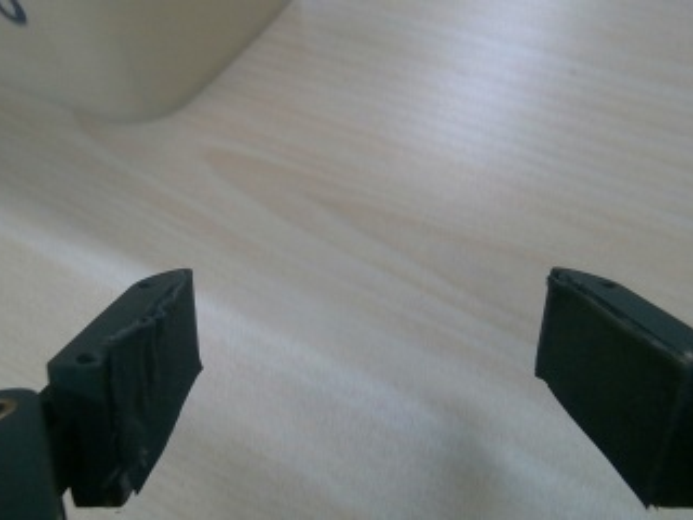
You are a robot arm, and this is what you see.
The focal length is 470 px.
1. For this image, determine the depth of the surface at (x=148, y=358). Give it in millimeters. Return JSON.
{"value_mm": 73}
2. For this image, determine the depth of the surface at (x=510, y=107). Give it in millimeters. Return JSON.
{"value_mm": 201}
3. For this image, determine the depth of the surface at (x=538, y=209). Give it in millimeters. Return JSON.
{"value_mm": 171}
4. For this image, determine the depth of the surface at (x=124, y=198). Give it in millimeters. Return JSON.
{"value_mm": 168}
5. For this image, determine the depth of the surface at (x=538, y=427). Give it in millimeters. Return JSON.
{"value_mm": 130}
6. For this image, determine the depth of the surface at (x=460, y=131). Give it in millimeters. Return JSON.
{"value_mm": 192}
